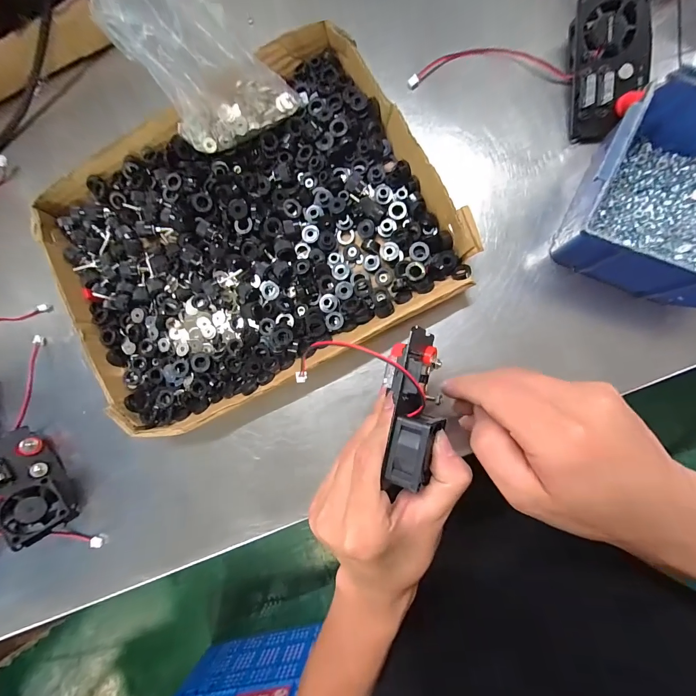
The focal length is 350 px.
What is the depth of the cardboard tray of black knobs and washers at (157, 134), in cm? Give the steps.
Endpoints: (71, 319), (416, 139)
Actual span: about 33.5 cm
Span in pixels = sqrt((416 - 71)^2 + (319 - 139)^2) = 389 px
Depth = focal length * actual span / span in pixels = 350 * 33.5 / 389 = 30.1 cm
